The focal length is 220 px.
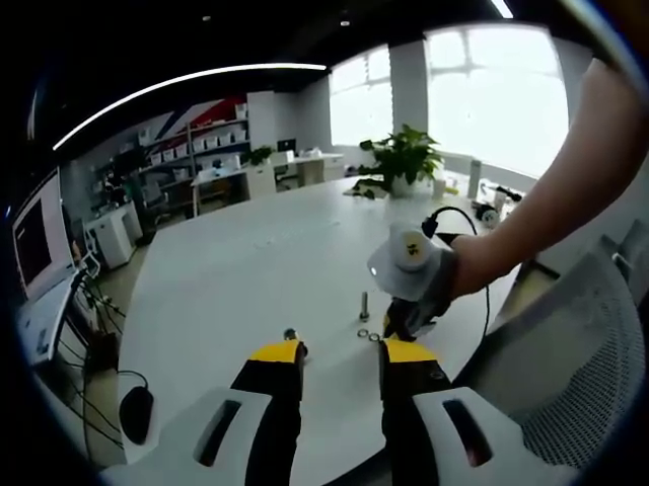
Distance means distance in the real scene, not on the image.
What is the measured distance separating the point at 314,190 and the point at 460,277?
107.8 cm

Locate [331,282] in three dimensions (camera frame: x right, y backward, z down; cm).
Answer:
(-1.5, -46.2, 7.8)

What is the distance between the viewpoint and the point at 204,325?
34.5cm

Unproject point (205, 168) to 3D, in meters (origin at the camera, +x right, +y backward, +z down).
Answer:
(-3.381, -4.464, -1.998)

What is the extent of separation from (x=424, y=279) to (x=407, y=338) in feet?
0.37

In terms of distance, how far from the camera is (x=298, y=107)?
505.8cm

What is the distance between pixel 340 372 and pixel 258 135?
5.96 meters

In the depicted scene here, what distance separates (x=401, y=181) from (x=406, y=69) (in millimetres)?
2550

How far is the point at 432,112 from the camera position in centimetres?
220.2

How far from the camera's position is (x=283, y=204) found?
100.5cm

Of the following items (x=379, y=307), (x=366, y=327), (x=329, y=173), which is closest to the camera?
(x=366, y=327)

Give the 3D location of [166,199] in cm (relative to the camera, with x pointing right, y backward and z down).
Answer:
(-396.1, -372.3, -108.6)

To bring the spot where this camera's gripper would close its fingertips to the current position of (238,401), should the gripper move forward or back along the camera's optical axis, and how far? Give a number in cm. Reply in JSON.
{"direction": "back", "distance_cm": 7.1}

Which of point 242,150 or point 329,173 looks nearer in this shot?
point 329,173

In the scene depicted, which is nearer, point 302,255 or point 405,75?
point 302,255

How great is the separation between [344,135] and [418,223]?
3.95m

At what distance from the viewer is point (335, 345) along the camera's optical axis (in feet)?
1.04

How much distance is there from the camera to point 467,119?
73.80 inches

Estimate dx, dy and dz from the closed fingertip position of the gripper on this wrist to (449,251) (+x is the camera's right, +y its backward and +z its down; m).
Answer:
(0.115, -0.071, -0.046)

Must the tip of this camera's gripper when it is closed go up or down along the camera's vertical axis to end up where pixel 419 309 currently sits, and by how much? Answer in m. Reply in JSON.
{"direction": "down", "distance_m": 0.023}

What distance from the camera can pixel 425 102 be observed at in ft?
7.12

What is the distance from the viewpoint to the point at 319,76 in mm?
3897

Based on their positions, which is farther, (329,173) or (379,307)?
(329,173)

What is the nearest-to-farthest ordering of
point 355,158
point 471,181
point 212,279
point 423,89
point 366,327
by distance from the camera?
point 366,327
point 212,279
point 471,181
point 423,89
point 355,158

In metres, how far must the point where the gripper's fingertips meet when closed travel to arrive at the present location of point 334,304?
0.28

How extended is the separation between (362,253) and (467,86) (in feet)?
8.70

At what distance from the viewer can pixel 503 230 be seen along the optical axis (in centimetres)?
18.0
